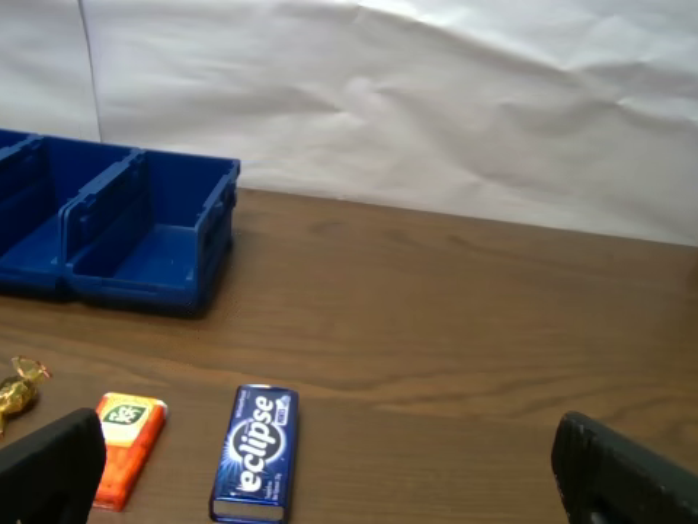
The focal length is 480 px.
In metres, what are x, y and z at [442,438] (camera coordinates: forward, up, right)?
(0.310, -0.115, 0.061)

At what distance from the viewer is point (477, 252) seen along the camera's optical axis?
55.3 centimetres

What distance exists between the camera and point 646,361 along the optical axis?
0.417 metres

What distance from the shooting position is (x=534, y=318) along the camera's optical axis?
0.452 metres

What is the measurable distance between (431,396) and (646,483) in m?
0.281

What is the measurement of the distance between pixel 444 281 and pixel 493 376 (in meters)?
0.135

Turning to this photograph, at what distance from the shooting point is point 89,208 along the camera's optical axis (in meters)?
0.353

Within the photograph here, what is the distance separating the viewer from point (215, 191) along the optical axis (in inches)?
15.10

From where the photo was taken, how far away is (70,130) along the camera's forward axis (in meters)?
0.562

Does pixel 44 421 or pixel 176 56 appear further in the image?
pixel 176 56

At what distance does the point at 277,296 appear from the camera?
42.0 cm

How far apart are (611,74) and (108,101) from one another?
57.4 centimetres

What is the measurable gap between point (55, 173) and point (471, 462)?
1.483 feet

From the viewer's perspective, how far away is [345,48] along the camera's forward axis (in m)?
0.515

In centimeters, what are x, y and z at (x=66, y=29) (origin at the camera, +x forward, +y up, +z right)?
(50.6, 25.3, -30.9)

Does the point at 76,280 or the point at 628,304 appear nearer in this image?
the point at 76,280

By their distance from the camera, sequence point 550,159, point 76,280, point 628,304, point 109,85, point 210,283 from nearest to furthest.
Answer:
point 76,280, point 210,283, point 628,304, point 109,85, point 550,159

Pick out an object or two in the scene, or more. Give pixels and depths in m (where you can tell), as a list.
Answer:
- orange box (130, 446): 0.093 m
- tray (60, 219)
